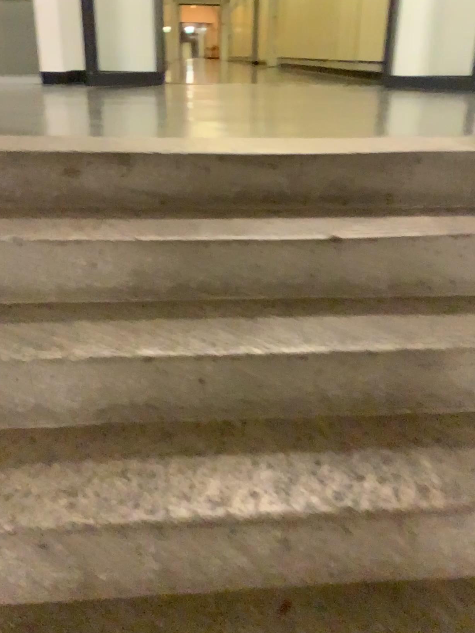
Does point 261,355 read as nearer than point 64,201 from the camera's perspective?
Yes

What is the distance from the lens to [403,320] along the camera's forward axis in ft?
4.47

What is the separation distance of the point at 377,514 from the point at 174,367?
1.58 ft

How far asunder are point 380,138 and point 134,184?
0.84m

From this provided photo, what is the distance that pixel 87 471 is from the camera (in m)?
1.13

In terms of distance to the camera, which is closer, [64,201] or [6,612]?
[6,612]

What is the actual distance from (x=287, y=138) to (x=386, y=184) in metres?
0.39

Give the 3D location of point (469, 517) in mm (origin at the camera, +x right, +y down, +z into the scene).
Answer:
(406, 351, 1058)

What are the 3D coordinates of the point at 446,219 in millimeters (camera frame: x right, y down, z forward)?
(547, -254, 1589)

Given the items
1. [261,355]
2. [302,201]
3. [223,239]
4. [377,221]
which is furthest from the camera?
[302,201]

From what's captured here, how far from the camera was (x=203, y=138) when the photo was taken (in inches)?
74.7

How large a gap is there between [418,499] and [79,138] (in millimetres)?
1387

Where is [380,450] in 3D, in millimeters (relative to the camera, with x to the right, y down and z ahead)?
(284, 268, 1208)

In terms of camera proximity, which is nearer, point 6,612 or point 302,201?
point 6,612

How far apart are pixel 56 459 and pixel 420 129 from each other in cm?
194

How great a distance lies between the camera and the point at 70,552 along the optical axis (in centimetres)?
102

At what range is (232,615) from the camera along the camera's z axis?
104cm

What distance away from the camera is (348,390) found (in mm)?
1307

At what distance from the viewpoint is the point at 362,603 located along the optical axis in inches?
41.2

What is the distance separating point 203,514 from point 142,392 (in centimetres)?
32

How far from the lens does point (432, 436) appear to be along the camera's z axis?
49.0 inches

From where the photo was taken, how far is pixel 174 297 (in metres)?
1.49

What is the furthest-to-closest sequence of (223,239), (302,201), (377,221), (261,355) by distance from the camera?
(302,201) → (377,221) → (223,239) → (261,355)
